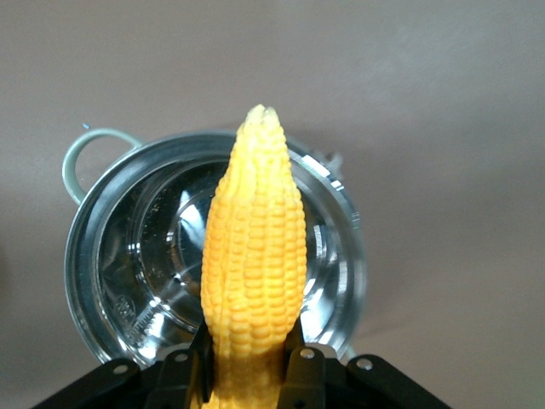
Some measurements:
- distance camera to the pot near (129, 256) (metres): 0.32
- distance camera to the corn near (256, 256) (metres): 0.14
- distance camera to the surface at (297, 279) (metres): 0.14
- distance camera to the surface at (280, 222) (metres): 0.14
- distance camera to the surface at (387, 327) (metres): 0.40
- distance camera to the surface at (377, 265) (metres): 0.38
